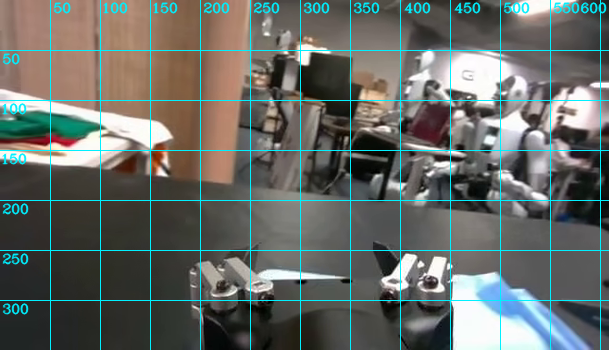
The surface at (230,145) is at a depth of 4.9 feet.
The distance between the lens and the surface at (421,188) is 6.8 feet.
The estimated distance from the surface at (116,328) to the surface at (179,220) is 0.6 feet.
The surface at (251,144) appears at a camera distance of 15.7 feet.
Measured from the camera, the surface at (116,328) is 0.8 feet away.
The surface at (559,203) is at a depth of 10.3 feet.
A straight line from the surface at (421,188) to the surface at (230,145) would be 4.3 feet long.
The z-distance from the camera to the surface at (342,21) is 20.3 feet.
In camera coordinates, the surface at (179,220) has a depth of 1.4 feet.
